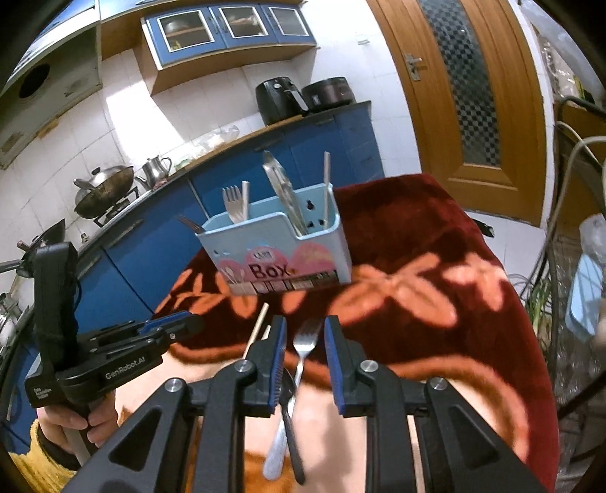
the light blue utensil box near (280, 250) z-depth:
27.1 centimeters
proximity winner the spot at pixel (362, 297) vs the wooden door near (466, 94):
The spot at pixel (362, 297)
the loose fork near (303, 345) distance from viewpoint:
22.1 centimeters
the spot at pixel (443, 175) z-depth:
121.1 centimeters
